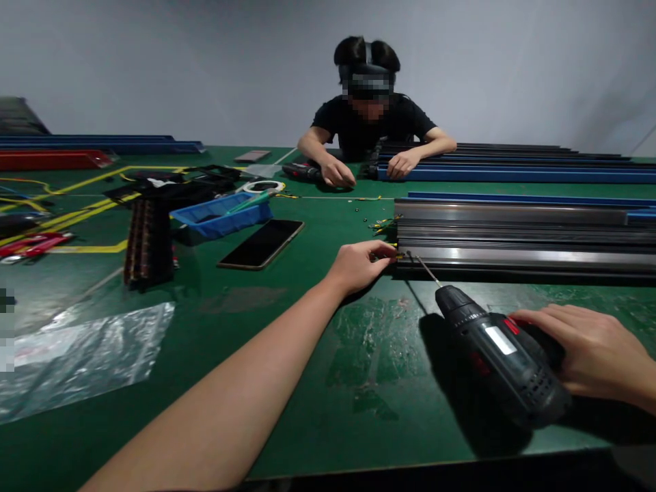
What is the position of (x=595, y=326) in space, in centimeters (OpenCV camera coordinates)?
(23.1, 9.9, 13.1)

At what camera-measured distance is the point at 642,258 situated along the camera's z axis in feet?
0.74

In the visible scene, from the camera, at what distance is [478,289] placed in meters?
0.29

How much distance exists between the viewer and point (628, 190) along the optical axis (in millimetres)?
436

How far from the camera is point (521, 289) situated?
274 mm

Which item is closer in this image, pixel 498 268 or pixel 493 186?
pixel 498 268

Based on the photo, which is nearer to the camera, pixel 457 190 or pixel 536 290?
pixel 536 290

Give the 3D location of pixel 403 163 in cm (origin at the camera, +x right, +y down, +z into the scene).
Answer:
(22.1, -33.8, 63.6)

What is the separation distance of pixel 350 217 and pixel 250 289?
0.894 ft

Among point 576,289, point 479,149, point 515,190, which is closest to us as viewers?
point 576,289

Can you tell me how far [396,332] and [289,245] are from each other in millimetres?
289

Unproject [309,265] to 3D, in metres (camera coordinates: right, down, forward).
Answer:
(-0.028, 0.043, 0.413)

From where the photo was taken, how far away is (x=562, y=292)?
0.25 m

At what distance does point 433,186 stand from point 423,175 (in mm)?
53

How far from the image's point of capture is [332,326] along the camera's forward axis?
309mm

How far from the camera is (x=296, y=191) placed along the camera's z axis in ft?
2.23

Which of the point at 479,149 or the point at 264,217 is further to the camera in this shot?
the point at 479,149

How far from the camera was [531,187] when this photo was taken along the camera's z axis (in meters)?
0.54

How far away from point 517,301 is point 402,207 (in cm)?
31.2

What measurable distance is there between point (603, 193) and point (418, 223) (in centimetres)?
70.0

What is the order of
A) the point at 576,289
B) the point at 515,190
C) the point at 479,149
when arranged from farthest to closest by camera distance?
the point at 479,149, the point at 515,190, the point at 576,289

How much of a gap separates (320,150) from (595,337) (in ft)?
2.66

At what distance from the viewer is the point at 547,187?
1.736 feet
